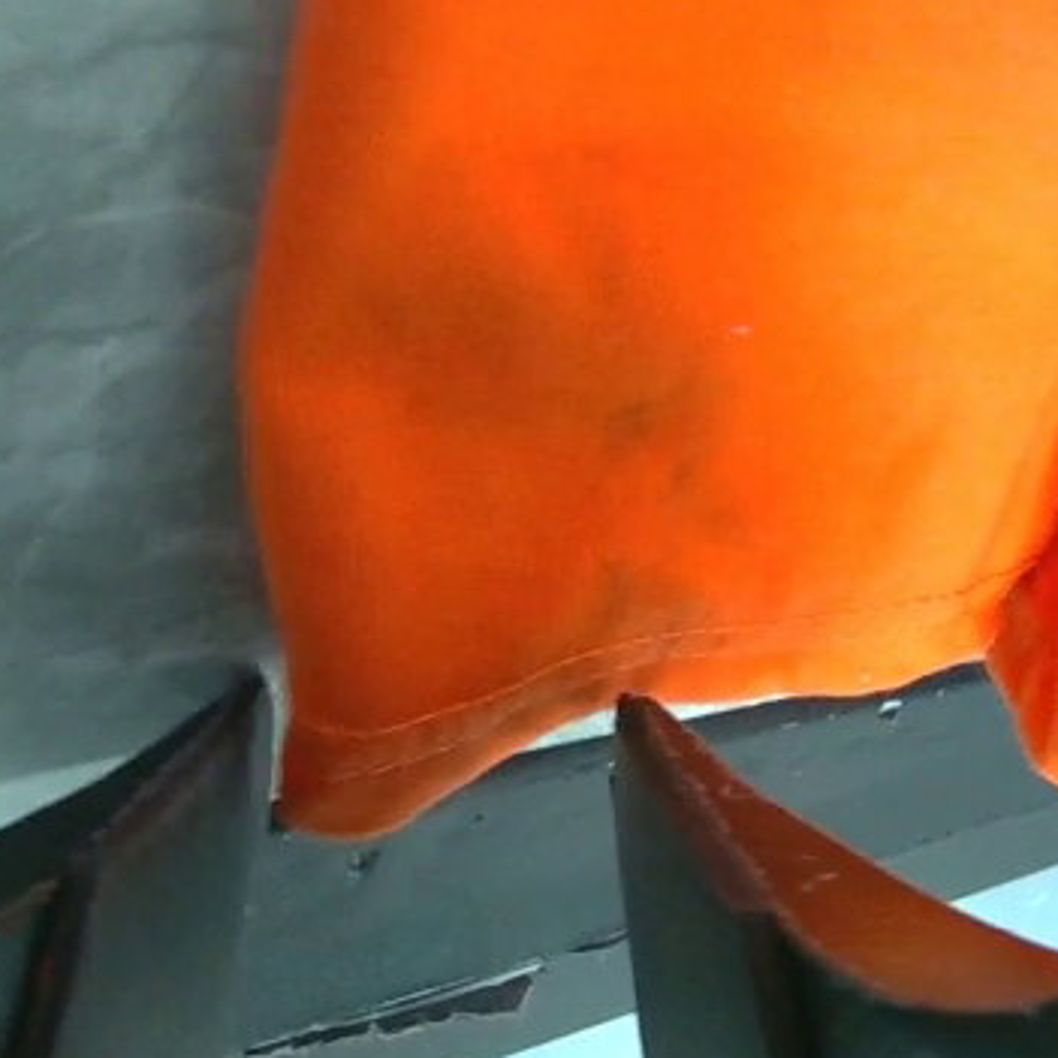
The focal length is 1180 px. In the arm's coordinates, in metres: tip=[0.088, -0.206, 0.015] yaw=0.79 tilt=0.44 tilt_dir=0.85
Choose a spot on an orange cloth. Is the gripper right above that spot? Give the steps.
Orange cloth: pixel (845, 266)
Where the gripper would land: (437, 714)
Error right in the picture ≈ 0.050 m
Error up in the picture ≈ 0.050 m
Picture right, in the arm's axes = (cos(yaw), sin(yaw)) = (cos(0.79), sin(0.79)) = (0.704, 0.710)
Picture up, in the arm's axes = (-sin(yaw), cos(yaw)) = (-0.710, 0.704)
Move = error right × picture right + error up × picture up = 0.050 × (0.704, 0.710) + 0.050 × (-0.710, 0.704) = (0.000, 0.071) m
Goal = tip + move = (0.088, -0.206) + (0.000, 0.071) = (0.088, -0.135) m
Length of the move = √(0.000² + 0.071²) = 0.071 m
Lined up (within 0.02 m)? 0.071 ≥ 0.02, so no
